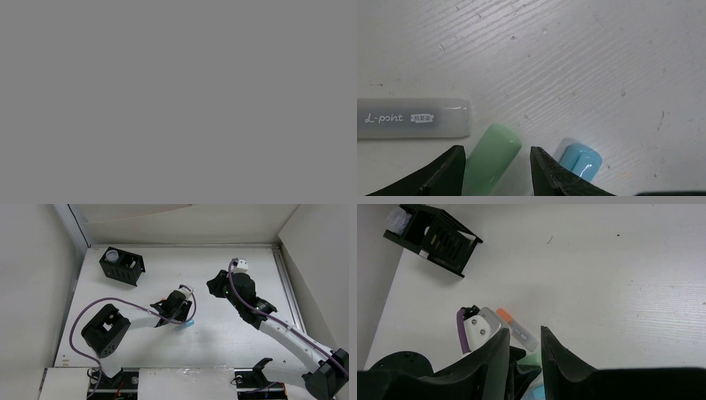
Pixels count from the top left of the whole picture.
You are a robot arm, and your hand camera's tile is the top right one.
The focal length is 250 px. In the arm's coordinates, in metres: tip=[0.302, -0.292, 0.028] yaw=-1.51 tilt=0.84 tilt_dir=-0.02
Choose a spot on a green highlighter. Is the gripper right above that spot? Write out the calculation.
Green highlighter: at (492, 159)
Spot straight below the gripper: (496, 150)
Gap right in the image ≈ -0.002 m
Gap up in the image ≈ -0.005 m
Image right, in the arm's axes = (cos(yaw), sin(yaw)) = (cos(-1.51), sin(-1.51)) = (0.061, -0.998)
Image up, in the arm's axes = (-sin(yaw), cos(yaw)) = (0.998, 0.061)
Move = gap right * image right + gap up * image up = -0.002 * (0.061, -0.998) + (-0.005) * (0.998, 0.061) = (-0.005, 0.002) m
Target = tip + move = (0.302, -0.292) + (-0.005, 0.002) = (0.297, -0.290) m
Distance to move = sqrt((-0.005)^2 + 0.002^2) = 0.005 m
Lined up (within 0.02 m)? 0.005 < 0.02, so yes
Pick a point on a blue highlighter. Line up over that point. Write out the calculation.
Blue highlighter: at (579, 161)
Spot straight below the gripper: (496, 150)
Gap right in the image ≈ 0.052 m
Gap up in the image ≈ -0.008 m
Image right, in the arm's axes = (cos(yaw), sin(yaw)) = (cos(-1.51), sin(-1.51)) = (0.061, -0.998)
Image up, in the arm's axes = (-sin(yaw), cos(yaw)) = (0.998, 0.061)
Move = gap right * image right + gap up * image up = 0.052 * (0.061, -0.998) + (-0.008) * (0.998, 0.061) = (-0.005, -0.052) m
Target = tip + move = (0.302, -0.292) + (-0.005, -0.052) = (0.297, -0.344) m
Distance to move = sqrt((-0.005)^2 + (-0.052)^2) = 0.052 m
Lined up already (within 0.02 m)? 0.052 >= 0.02, so no
